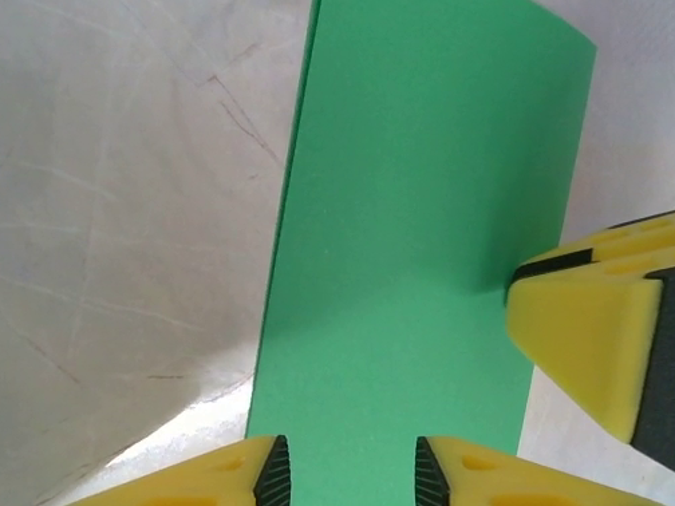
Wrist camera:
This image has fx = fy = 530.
<question>Could you tell me how far to the left or right the green sheet located at x=442, y=98 is from the fingers? [m] Answer in JSON. Use signs: + is left.</question>
<answer>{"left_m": -0.022}</answer>
<question>I'd like the distance from the camera to the green sheet located at x=442, y=98. [m] Answer in JSON.</question>
<answer>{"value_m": 0.127}</answer>
